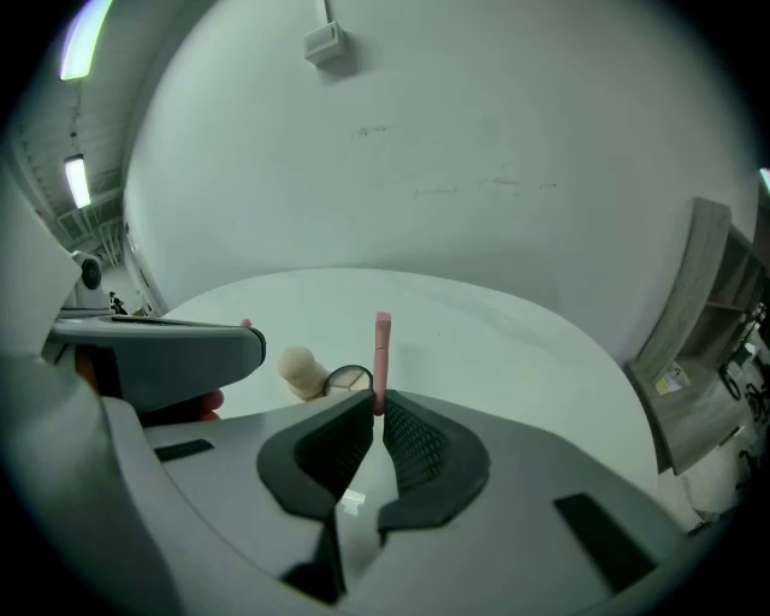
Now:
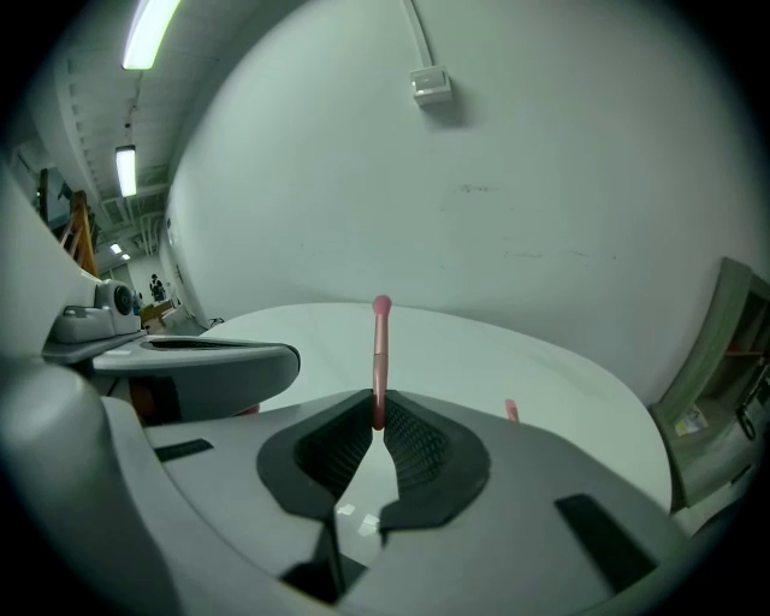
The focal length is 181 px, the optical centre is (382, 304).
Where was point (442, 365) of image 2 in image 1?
[333, 313]
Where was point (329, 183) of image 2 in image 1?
[246, 156]
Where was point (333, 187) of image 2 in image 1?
[250, 158]
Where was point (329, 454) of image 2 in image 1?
on the gripper
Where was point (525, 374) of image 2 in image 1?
[426, 317]
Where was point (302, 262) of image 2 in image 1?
[236, 239]
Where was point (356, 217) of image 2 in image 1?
[271, 183]
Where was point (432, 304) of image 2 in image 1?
[352, 261]
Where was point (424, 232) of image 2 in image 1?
[330, 185]
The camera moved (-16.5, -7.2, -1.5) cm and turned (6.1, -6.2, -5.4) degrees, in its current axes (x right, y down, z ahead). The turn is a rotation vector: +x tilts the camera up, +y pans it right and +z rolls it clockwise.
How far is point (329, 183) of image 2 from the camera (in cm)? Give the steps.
In image 1: (246, 156)
Lens distortion: too large to triangulate
Depth ≈ 49.7 cm
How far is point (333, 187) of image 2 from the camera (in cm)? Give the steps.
In image 1: (250, 158)
Lens distortion: too large to triangulate
Depth ≈ 49.7 cm
